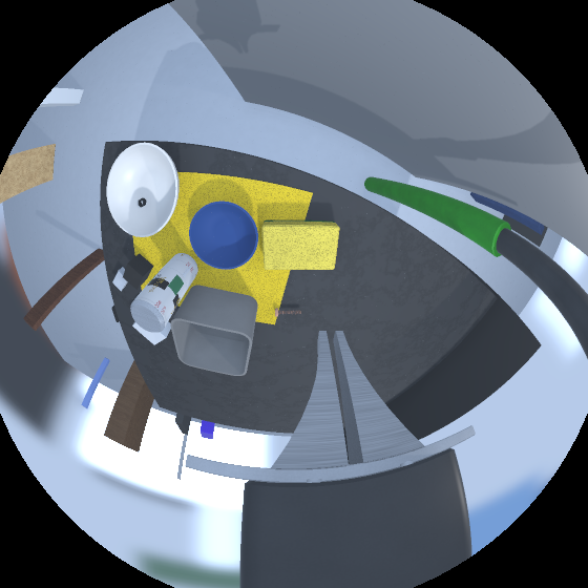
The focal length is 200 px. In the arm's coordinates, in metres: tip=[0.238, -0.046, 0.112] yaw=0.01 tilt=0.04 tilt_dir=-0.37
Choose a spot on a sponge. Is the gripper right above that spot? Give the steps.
Sponge: pixel (299, 245)
Spot straight below the gripper: (306, 241)
Gap right in the picture ~ -0.008 m
Gap up in the picture ~ -0.005 m
Picture right, in the arm's axes = (cos(yaw), sin(yaw)) = (cos(0.01), sin(0.01)) = (1.000, 0.010)
Picture up, in the arm's axes = (-sin(yaw), cos(yaw)) = (-0.010, 1.000)
Move = gap right * picture right + gap up * picture up = -0.008 * (1.000, 0.010) + (-0.005) * (-0.010, 1.000) = (-0.008, -0.005) m
Goal = tip + move = (0.238, -0.046) + (-0.008, -0.005) = (0.230, -0.051) m
Length of the move = sqrt((-0.008)**2 + (-0.005)**2) = 0.009 m
Lined up (within 0.02 m)? 0.009 < 0.02, so yes
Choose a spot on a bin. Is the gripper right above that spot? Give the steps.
Bin: pixel (213, 341)
Spot straight below the gripper: (306, 241)
Gap right in the picture ~ -0.182 m
Gap up in the picture ~ -0.216 m
Picture right, in the arm's axes = (cos(yaw), sin(yaw)) = (cos(0.01), sin(0.01)) = (1.000, 0.010)
Picture up, in the arm's axes = (-sin(yaw), cos(yaw)) = (-0.010, 1.000)
Move = gap right * picture right + gap up * picture up = -0.182 * (1.000, 0.010) + (-0.216) * (-0.010, 1.000) = (-0.180, -0.218) m
Goal = tip + move = (0.238, -0.046) + (-0.180, -0.218) = (0.058, -0.264) m
Length of the move = sqrt((-0.180)**2 + (-0.218)**2) = 0.283 m
Lined up (within 0.02 m)? 0.283 >= 0.02, so no
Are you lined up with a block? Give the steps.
Block: pixel (138, 271)
Spot straight below the gripper: (306, 241)
Gap right in the picture ~ -0.278 m
Gap up in the picture ~ -0.030 m
Picture right, in the arm's axes = (cos(yaw), sin(yaw)) = (cos(0.01), sin(0.01)) = (1.000, 0.010)
Picture up, in the arm's axes = (-sin(yaw), cos(yaw)) = (-0.010, 1.000)
Move = gap right * picture right + gap up * picture up = -0.278 * (1.000, 0.010) + (-0.030) * (-0.010, 1.000) = (-0.278, -0.033) m
Goal = tip + move = (0.238, -0.046) + (-0.278, -0.033) = (-0.040, -0.079) m
Length of the move = sqrt((-0.278)**2 + (-0.033)**2) = 0.280 m
Lined up (within 0.02 m)? 0.280 >= 0.02, so no
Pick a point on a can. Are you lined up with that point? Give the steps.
Can: pixel (164, 293)
Spot straight below the gripper: (306, 241)
Gap right in the picture ~ -0.179 m
Gap up in the picture ~ -0.029 m
Picture right, in the arm's axes = (cos(yaw), sin(yaw)) = (cos(0.01), sin(0.01)) = (1.000, 0.010)
Picture up, in the arm's axes = (-sin(yaw), cos(yaw)) = (-0.010, 1.000)
Move = gap right * picture right + gap up * picture up = -0.179 * (1.000, 0.010) + (-0.029) * (-0.010, 1.000) = (-0.179, -0.031) m
Goal = tip + move = (0.238, -0.046) + (-0.179, -0.031) = (0.059, -0.077) m
Length of the move = sqrt((-0.179)**2 + (-0.031)**2) = 0.182 m
Lined up (within 0.02 m)? 0.182 >= 0.02, so no
